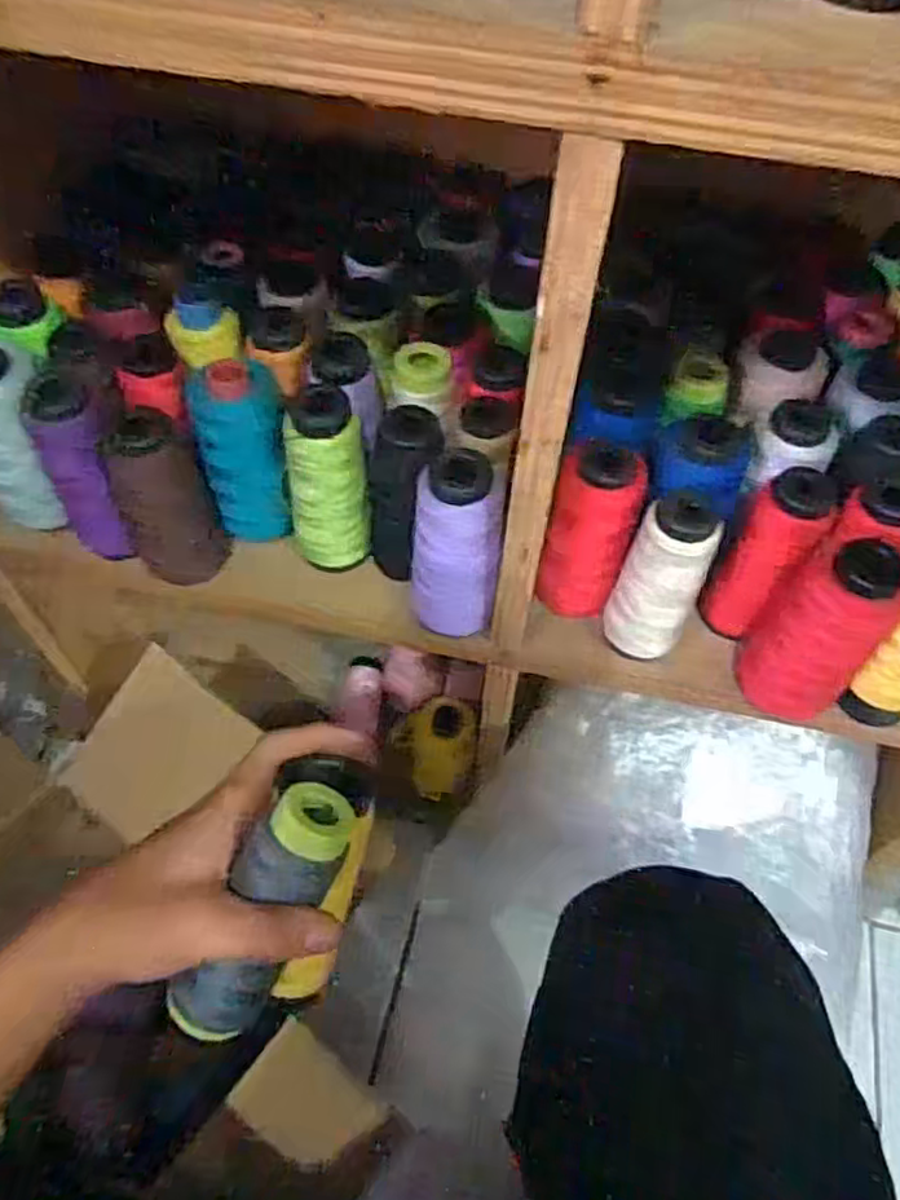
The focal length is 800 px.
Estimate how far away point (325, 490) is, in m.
0.433
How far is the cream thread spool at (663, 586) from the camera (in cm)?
42.7
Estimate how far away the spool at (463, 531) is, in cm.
42.2
